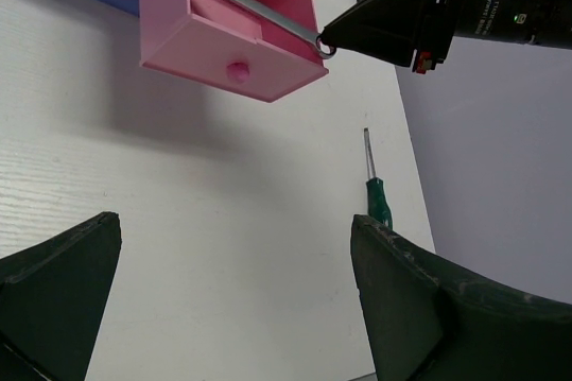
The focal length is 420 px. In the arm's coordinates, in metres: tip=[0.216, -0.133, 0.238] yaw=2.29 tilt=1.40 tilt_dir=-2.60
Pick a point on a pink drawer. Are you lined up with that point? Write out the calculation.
Pink drawer: at (198, 37)
Spot straight below the gripper: (21, 294)
Error right in the image ≈ 0.040 m
Error up in the image ≈ 0.173 m
Image right, in the arm's axes = (cos(yaw), sin(yaw)) = (cos(2.29), sin(2.29)) = (-0.659, 0.752)
Image up, in the arm's axes = (-sin(yaw), cos(yaw)) = (-0.752, -0.659)
Move = error right × image right + error up × image up = 0.040 × (-0.659, 0.752) + 0.173 × (-0.752, -0.659) = (-0.156, -0.084) m
Goal = tip + move = (0.216, -0.133) + (-0.156, -0.084) = (0.060, -0.217) m
Length of the move = √((-0.156)² + (-0.084)²) = 0.177 m
Lined up (within 0.02 m)? 0.177 ≥ 0.02, so no
